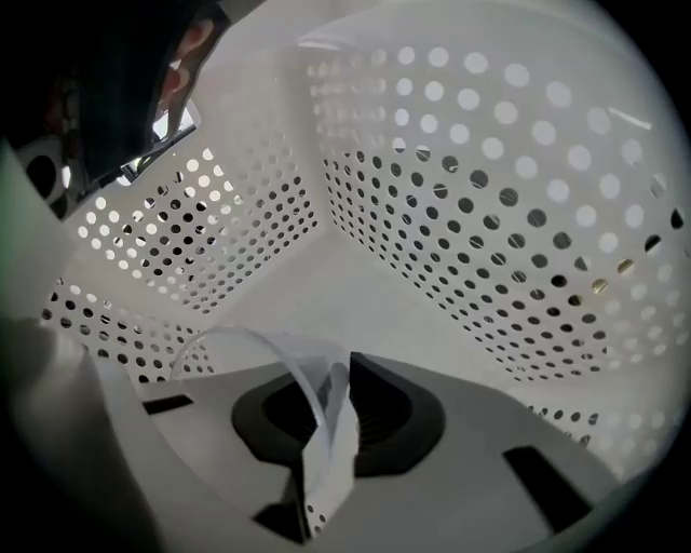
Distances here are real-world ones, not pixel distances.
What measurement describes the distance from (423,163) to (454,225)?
0.150 feet

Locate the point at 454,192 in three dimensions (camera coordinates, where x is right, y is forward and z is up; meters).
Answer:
(0.066, 0.083, 0.051)

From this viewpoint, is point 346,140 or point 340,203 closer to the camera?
point 346,140

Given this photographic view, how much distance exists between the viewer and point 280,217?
0.19m

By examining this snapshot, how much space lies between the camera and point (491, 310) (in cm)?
10.9

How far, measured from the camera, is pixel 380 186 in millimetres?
126

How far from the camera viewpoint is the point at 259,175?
13.8cm

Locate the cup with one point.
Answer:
(327,432)

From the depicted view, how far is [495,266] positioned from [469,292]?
39 mm

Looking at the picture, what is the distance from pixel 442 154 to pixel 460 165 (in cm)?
1.2

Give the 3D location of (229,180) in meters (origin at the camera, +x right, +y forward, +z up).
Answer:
(-0.111, 0.122, 0.090)

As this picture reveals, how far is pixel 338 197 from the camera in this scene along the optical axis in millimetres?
181

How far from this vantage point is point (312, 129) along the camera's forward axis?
0.409 feet

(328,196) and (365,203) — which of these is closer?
(365,203)

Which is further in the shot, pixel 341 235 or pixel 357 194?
pixel 341 235

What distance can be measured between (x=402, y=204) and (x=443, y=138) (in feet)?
0.20

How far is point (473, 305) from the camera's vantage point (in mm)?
124

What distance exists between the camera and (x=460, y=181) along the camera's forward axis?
0.07 meters
